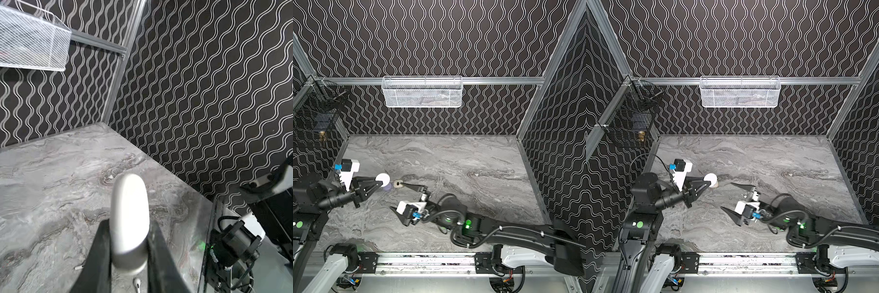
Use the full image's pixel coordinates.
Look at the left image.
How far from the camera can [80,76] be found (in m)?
0.697

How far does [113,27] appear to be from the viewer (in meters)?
0.705

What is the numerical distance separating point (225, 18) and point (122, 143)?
659 millimetres

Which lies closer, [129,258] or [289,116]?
[129,258]

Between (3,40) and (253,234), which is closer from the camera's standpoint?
(3,40)

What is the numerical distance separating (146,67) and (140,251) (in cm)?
85.5

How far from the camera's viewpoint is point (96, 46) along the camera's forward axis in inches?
25.06

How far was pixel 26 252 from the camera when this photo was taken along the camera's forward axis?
0.358 meters

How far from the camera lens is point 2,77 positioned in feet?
1.479

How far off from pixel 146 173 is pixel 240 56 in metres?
0.575

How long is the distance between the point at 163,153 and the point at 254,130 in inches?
16.22

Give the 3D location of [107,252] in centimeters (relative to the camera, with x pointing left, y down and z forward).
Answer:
(1.8, 4.3, 7.3)

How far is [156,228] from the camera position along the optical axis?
0.085 metres

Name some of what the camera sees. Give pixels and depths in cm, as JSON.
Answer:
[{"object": "round white charging case", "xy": [130, 202], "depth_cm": 8.6}, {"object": "white earbud", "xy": [137, 282], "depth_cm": 41.0}]

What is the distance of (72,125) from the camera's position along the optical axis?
0.811 m

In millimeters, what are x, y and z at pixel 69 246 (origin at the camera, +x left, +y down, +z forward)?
(195, 232, 406)

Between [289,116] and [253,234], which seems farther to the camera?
[289,116]

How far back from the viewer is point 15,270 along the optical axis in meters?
0.328
